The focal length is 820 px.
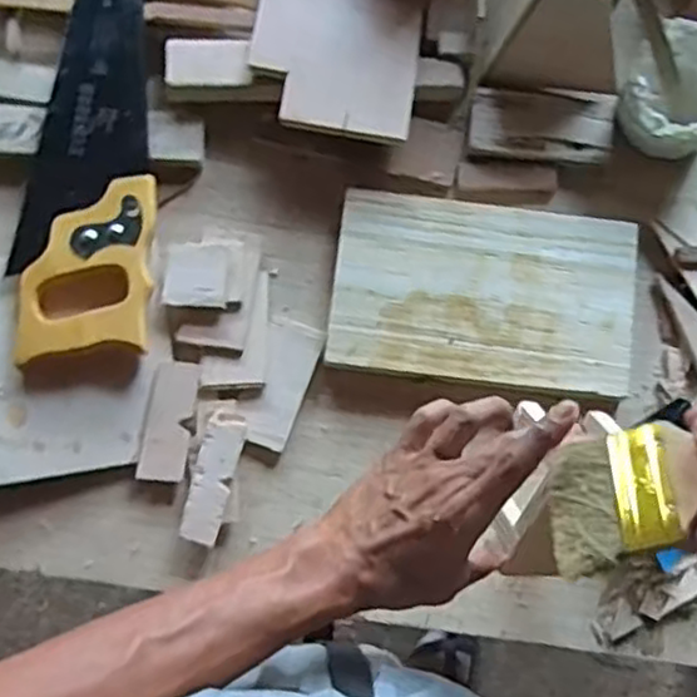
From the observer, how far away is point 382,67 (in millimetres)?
687

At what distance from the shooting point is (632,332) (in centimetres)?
63.3

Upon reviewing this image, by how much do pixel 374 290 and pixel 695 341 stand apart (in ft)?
0.845

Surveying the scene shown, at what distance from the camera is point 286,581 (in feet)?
1.425

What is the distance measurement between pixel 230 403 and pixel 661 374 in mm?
338

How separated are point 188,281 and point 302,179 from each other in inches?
4.99

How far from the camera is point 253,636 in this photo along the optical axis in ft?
1.358

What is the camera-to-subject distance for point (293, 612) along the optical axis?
42.7cm

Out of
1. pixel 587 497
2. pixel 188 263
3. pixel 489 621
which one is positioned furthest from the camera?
pixel 188 263

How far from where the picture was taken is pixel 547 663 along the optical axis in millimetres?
1349

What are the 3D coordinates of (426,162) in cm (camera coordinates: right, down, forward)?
(6.5, -15.2, 68.0)

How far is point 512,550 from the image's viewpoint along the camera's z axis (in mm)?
508

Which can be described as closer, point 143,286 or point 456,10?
point 143,286

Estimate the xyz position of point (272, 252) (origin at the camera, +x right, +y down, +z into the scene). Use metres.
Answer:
(-0.059, -0.075, 0.659)

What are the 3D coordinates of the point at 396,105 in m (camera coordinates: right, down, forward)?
(0.039, -0.192, 0.665)

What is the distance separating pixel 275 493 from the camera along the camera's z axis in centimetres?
61.6

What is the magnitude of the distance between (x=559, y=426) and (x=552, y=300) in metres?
0.221

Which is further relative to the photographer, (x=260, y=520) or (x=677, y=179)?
(x=677, y=179)

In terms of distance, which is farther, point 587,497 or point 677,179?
point 677,179

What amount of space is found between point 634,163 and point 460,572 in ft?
1.316

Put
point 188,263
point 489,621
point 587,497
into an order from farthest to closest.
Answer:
1. point 188,263
2. point 489,621
3. point 587,497

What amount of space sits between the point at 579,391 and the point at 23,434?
0.417 meters

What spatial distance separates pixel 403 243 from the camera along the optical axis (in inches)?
25.44
